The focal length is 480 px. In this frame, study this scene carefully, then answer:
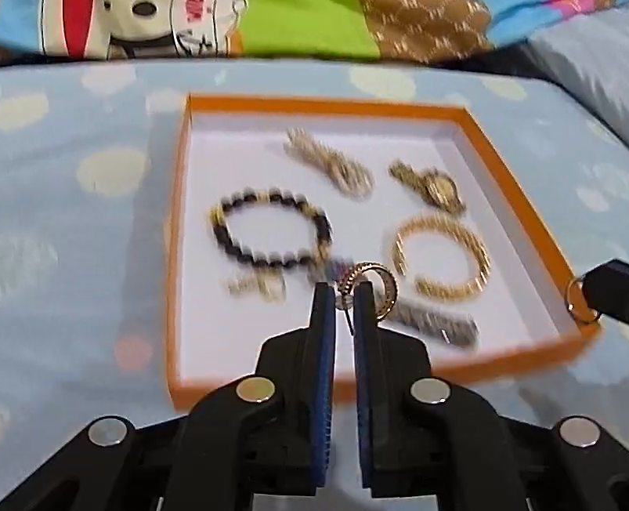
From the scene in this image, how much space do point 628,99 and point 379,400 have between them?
1.591 feet

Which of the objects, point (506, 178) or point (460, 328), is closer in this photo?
point (460, 328)

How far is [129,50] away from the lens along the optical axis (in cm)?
41.1

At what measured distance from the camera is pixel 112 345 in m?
0.212

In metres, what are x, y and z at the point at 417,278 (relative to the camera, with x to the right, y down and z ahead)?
(0.056, 0.013, 0.264)

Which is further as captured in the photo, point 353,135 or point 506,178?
point 353,135

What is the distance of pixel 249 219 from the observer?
276 millimetres

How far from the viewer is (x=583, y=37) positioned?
0.490m

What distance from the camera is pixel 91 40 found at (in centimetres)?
39.9

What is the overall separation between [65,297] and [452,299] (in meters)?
0.203

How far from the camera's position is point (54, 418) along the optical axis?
0.182m

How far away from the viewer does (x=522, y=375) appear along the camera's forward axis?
0.227 m

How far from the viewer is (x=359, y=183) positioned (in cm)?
30.4

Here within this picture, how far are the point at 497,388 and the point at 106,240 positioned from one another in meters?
0.217

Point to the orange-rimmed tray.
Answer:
(179, 226)

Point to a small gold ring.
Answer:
(373, 289)

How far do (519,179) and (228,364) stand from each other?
25.4 cm

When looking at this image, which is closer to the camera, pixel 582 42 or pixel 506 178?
pixel 506 178

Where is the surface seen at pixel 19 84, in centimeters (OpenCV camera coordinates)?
(-24.9, -13.0, 33.1)
